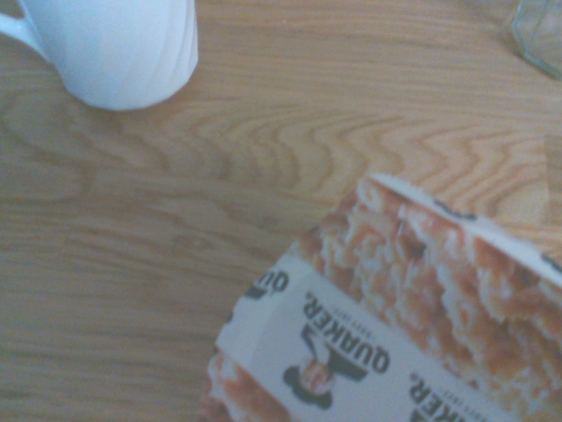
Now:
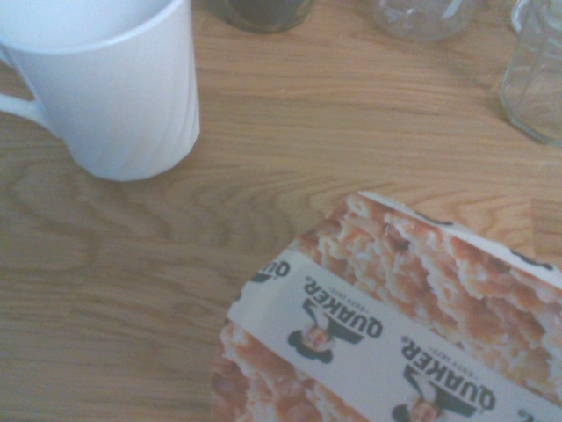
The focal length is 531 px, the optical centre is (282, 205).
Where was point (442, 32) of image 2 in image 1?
out of view
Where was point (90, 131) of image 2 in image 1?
[82, 51]
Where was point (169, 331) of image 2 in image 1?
[169, 262]
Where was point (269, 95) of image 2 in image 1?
[271, 26]
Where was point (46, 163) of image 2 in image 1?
[36, 93]
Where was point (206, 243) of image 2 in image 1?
[206, 175]
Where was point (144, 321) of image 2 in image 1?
[142, 252]
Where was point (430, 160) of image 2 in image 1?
[441, 94]
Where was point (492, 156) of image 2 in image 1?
[504, 90]
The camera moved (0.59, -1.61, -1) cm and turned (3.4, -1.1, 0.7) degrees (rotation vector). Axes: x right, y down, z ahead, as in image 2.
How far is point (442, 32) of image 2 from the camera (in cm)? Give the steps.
Same point in image 1: out of view, so can't triangulate
Depth ≈ 31.4 cm
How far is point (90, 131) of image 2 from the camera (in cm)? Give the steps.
Same point in image 1: (82, 51)
Lens distortion: small
Corrected for the turn = (82, 51) rotated by (-3.4, 1.1, -0.7) degrees = (95, 88)
Parallax in y = 88 - 131 = -43 px
Pixels from centre = 88 - 205 = -117 px
Depth = (focal length · move down - pixels from centre · move ahead) / parallax = (531 · (-1.61) - (-117) · (-1)) / (-43) = (-854.91 - 117) / (-43) = -971.91 / (-43) = 22.6 cm
